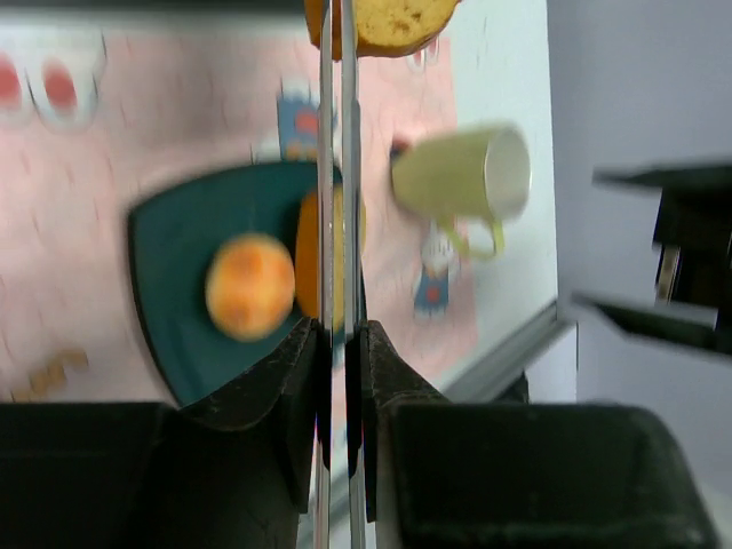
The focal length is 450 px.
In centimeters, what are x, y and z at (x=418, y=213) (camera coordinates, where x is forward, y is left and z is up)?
(47.2, -6.4, 6.9)

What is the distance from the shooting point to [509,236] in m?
0.61

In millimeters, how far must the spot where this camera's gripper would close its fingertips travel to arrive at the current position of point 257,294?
160

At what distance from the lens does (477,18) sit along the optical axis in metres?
0.51

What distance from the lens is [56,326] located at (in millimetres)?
259

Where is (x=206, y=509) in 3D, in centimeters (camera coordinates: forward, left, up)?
(4.1, 1.4, -2.1)

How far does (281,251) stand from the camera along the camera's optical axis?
32.1cm

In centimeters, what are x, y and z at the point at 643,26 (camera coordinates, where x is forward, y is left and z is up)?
(60.1, -38.7, 34.1)

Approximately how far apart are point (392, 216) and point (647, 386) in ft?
1.99

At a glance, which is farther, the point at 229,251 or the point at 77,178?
the point at 229,251

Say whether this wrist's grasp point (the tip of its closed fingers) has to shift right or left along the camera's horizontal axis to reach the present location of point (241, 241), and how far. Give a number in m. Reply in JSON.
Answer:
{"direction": "left", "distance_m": 0.073}

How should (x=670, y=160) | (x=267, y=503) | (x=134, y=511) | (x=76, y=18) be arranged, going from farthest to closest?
(x=670, y=160) → (x=76, y=18) → (x=267, y=503) → (x=134, y=511)

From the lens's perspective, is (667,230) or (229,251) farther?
(667,230)

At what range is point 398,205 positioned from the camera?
45.1 cm

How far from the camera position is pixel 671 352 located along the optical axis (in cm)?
71.5

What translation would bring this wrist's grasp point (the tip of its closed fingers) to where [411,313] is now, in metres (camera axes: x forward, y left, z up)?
(0.336, -0.063, -0.021)

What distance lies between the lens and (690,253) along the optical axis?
0.31 metres

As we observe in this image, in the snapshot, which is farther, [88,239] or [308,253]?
[308,253]

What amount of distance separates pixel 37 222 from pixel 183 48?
0.466 feet

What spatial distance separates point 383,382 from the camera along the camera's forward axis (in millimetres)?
91

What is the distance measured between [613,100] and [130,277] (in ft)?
2.26

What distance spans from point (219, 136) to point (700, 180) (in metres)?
0.31

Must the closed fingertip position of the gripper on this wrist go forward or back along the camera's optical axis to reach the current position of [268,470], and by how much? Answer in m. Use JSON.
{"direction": "back", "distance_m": 0.098}

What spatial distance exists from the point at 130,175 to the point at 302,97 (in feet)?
0.49

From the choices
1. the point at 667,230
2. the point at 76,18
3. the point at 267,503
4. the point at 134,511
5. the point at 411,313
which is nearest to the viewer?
the point at 134,511

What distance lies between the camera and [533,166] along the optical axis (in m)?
0.64

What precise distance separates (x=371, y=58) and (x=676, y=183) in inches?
10.44
